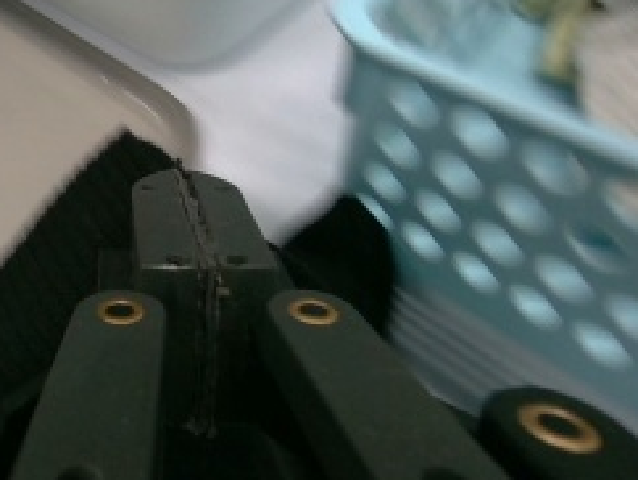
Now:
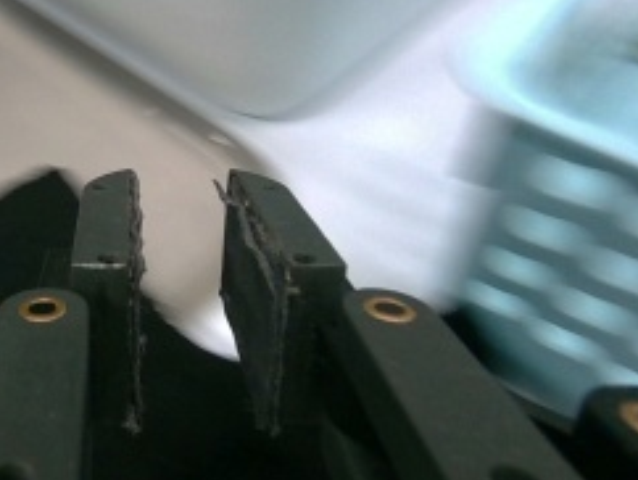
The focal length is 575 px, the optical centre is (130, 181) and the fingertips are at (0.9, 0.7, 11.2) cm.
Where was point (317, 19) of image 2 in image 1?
out of view
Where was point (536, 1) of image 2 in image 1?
out of view
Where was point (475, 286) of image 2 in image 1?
[357, 194]
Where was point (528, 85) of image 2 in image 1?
[389, 26]
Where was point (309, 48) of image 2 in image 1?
[220, 4]
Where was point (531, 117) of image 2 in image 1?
[390, 54]
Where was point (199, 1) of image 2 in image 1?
out of view
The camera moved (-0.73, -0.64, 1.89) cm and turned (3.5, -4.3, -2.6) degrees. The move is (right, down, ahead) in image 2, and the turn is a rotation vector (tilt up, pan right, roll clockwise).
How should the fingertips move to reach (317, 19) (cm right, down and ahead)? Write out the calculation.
In image 1: out of view, so can't triangulate
Estimated depth ≈ 18.7 cm
Right of the camera = (x - centre x) · depth / focal length = (317 - 130) · 18.7 / 575 = 6.1 cm
Down from the camera = (y - centre y) · depth / focal length = (19 - 181) · 18.7 / 575 = -5.3 cm
From the fingertips = (right, down, depth) - fingertips = (6.1, -5.3, 18.7) - (0.9, 0.7, 11.2) = (5.2, -6.0, 7.5) cm
Between the fingers? no
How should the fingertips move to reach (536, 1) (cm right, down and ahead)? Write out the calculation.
In image 1: out of view, so can't triangulate
Estimated depth ≈ 12.1 cm
Right of the camera = (x - centre x) · depth / focal length = (536 - 130) · 12.1 / 575 = 8.5 cm
Down from the camera = (y - centre y) · depth / focal length = (1 - 181) · 12.1 / 575 = -3.8 cm
From the fingertips = (right, down, depth) - fingertips = (8.5, -3.8, 12.1) - (0.9, 0.7, 11.2) = (7.6, -4.5, 0.9) cm
Between the fingers? no
